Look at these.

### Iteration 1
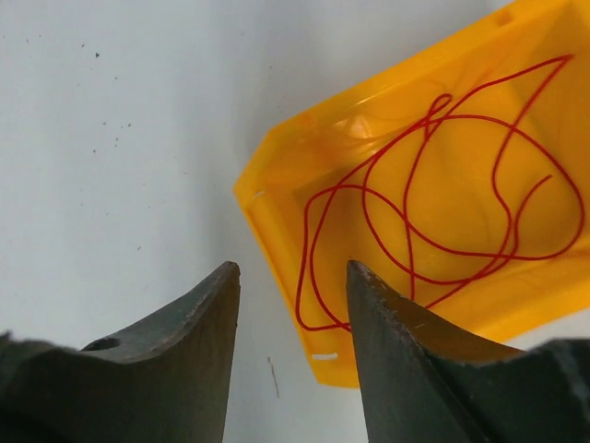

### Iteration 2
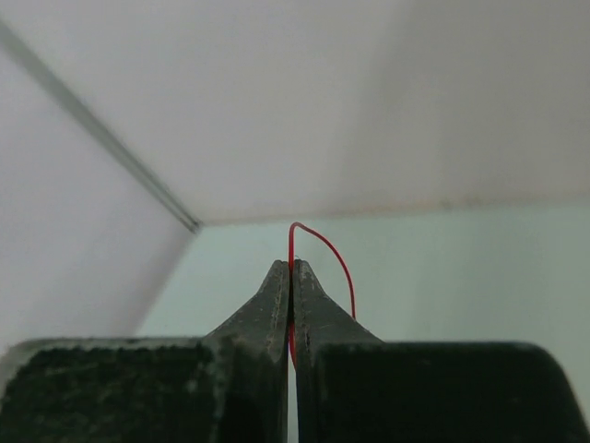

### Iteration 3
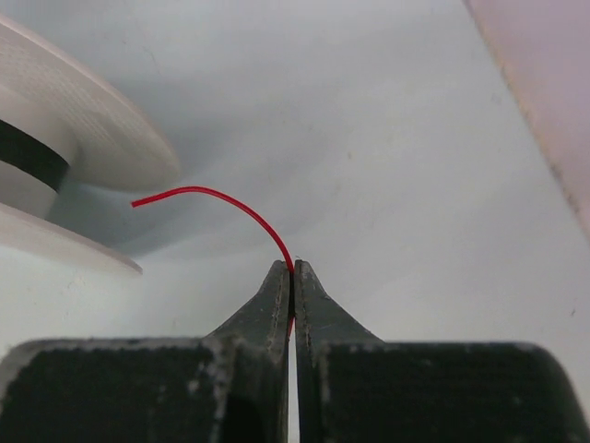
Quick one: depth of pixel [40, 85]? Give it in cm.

18 cm.

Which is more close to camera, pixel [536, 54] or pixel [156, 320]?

Pixel [156, 320].

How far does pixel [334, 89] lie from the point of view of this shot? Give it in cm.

41 cm.

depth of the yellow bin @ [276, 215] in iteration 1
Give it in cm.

21 cm.

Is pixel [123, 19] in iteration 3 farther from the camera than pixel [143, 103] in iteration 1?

Yes.

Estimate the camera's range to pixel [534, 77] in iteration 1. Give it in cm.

20 cm.

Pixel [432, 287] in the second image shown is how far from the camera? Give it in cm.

60 cm.

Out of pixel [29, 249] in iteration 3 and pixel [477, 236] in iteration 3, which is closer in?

Pixel [29, 249] in iteration 3.

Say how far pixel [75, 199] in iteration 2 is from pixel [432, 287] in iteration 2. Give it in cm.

75 cm.

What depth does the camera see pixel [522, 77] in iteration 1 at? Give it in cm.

21 cm.

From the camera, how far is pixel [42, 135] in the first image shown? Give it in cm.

29 cm.

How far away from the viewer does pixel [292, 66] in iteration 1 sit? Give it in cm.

26 cm.

